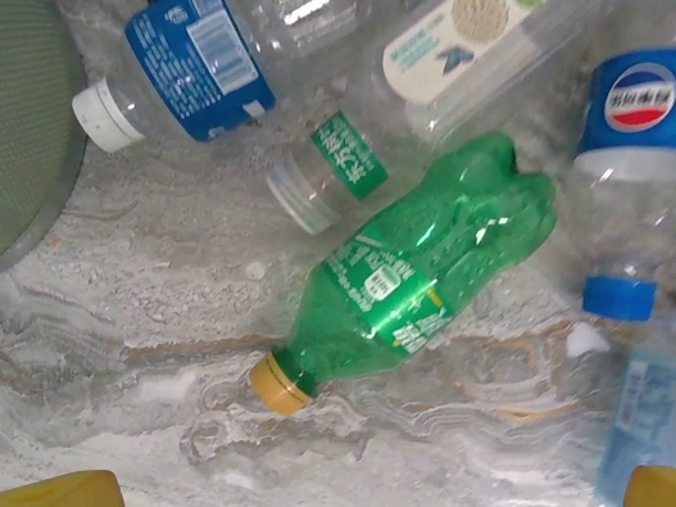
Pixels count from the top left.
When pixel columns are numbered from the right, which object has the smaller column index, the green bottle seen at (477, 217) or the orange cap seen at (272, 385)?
the green bottle

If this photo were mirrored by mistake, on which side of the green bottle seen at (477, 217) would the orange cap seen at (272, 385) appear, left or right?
right

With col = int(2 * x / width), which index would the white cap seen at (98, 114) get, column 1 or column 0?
column 0

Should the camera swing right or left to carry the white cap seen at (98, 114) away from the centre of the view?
right

